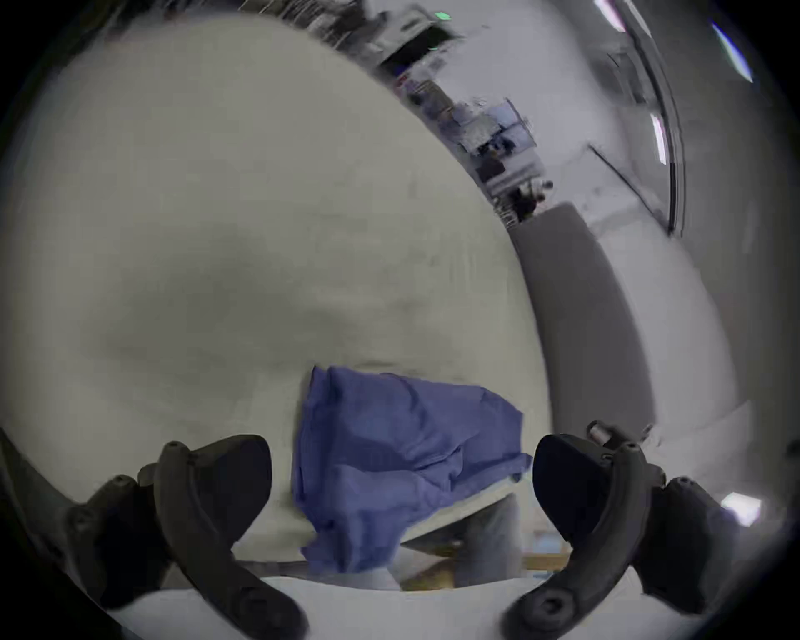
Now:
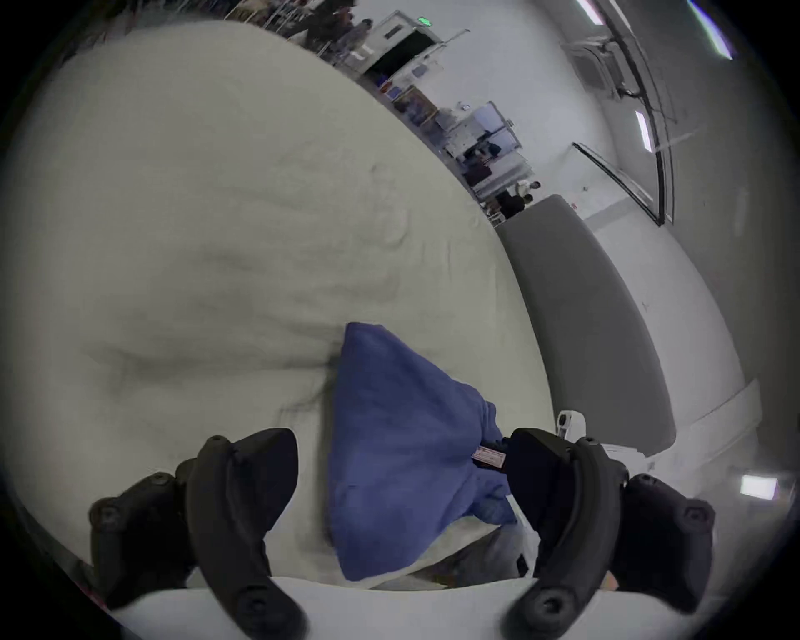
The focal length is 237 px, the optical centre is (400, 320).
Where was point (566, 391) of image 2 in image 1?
[562, 390]
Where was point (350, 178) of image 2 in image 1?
[397, 198]
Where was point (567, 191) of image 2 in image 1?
[579, 193]
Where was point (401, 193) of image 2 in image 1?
[434, 208]
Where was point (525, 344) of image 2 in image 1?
[530, 346]
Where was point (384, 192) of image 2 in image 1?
[423, 209]
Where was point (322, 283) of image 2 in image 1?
[390, 299]
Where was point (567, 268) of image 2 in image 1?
[574, 276]
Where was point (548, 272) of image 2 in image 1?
[555, 279]
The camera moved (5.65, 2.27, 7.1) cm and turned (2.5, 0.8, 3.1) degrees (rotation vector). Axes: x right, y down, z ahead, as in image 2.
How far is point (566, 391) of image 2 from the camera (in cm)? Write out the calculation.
Same point in image 1: (562, 390)
Lens distortion: too large to triangulate
Depth ≈ 79.0 cm
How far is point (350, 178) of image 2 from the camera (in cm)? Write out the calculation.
Same point in image 1: (397, 198)
Lens distortion: too large to triangulate
Depth ≈ 32.4 cm
